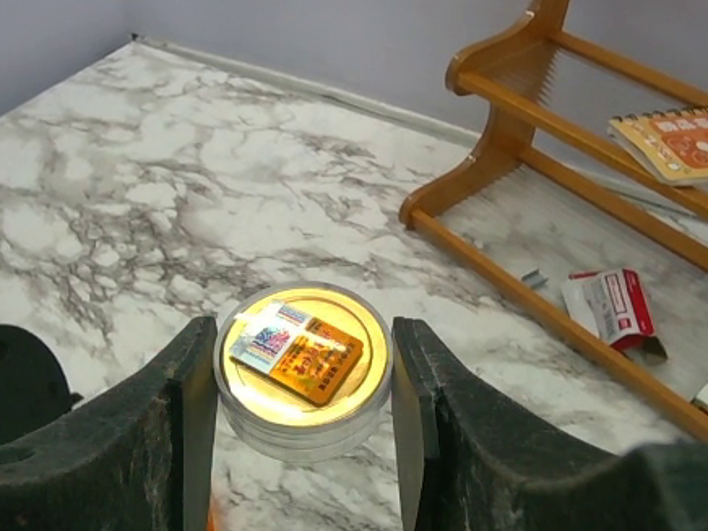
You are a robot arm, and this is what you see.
Question: How far is the spot at pixel x=447, y=333 from me, looking through this camera? Report lengths in millimeters. Tell me briefly.
Answer: It's about 545 millimeters away.

Question: How much farther from the camera is the spot at pixel x=341, y=257 than the spot at pixel x=218, y=491? Report lengths in millimeters. Tell me briefly.
Answer: I'd say 162 millimeters.

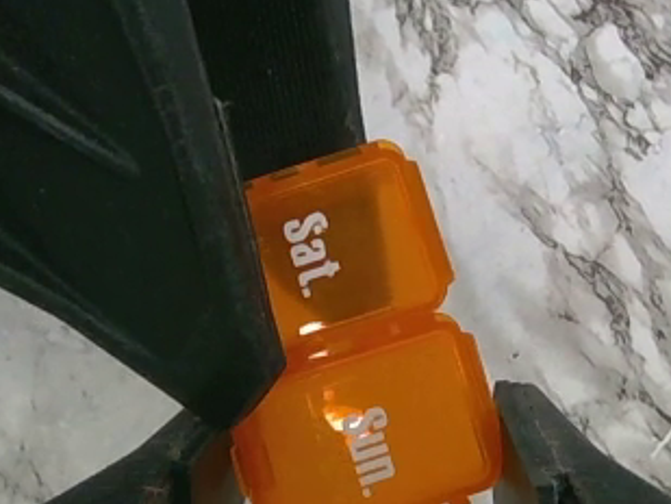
Question: How far is the spot at pixel x=283, y=24 from me, looking through this camera? Report lengths in millimeters. Tell me briefly.
Answer: It's about 157 millimeters away.

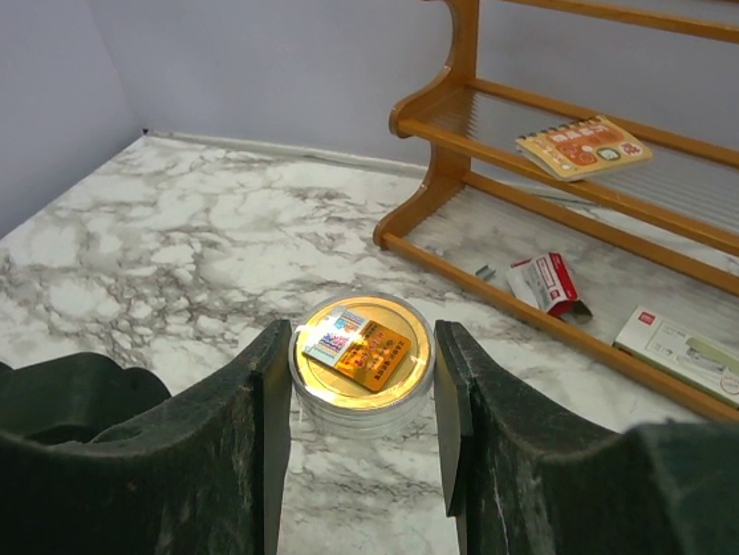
Question: How far is the spot at pixel x=454, y=317 from me, looking through this camera? Report lengths in millimeters. Tell me briefly.
Answer: It's about 559 millimeters away.

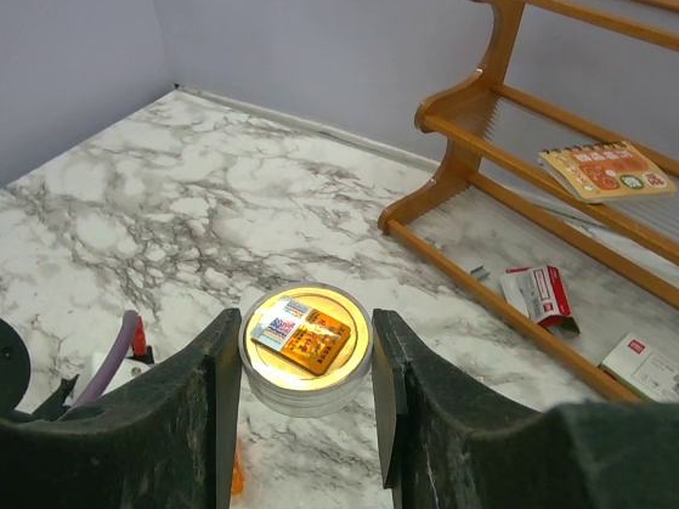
Question: How far is the spot at pixel x=84, y=343 from me, looking through this camera? Report lengths in millimeters. Tell me briefly.
Answer: It's about 495 millimeters away.

